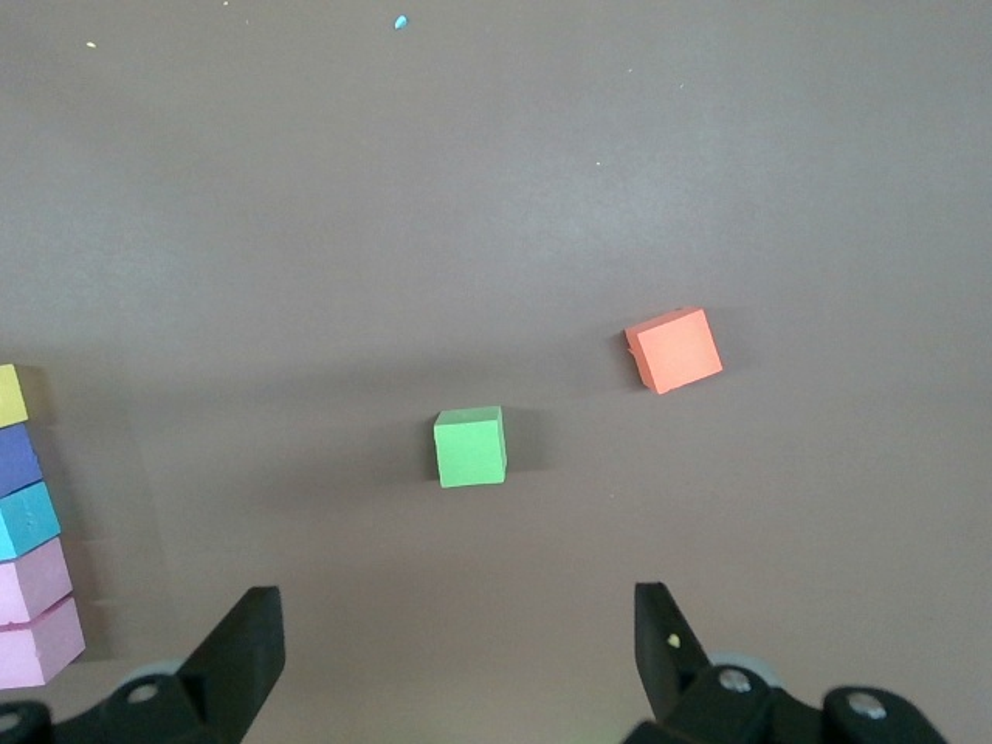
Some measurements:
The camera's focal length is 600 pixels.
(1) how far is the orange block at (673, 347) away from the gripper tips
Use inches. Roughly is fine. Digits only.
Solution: 16
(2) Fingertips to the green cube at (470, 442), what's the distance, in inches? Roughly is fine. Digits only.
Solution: 15
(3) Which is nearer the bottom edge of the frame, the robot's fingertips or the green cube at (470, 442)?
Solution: the robot's fingertips
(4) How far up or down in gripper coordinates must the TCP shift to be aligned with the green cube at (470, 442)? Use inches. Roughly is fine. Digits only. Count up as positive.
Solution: -2
